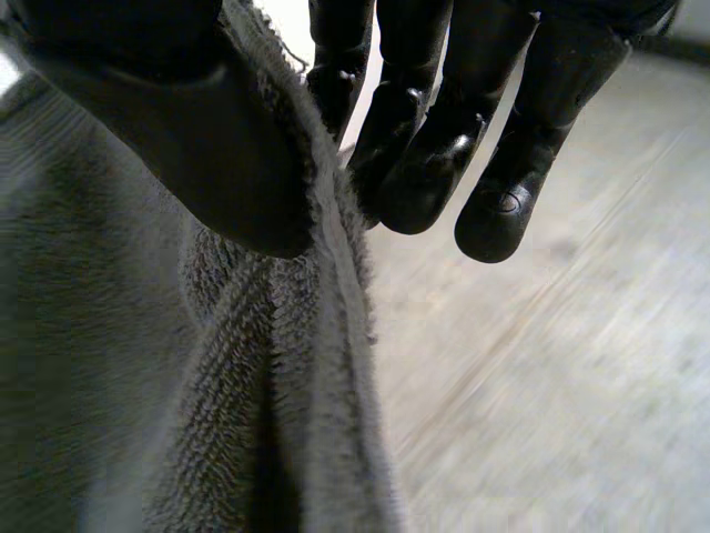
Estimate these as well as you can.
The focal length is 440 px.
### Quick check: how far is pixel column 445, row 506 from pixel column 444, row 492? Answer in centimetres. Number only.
1.8

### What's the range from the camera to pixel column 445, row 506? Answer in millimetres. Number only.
567

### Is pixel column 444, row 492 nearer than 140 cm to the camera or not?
yes

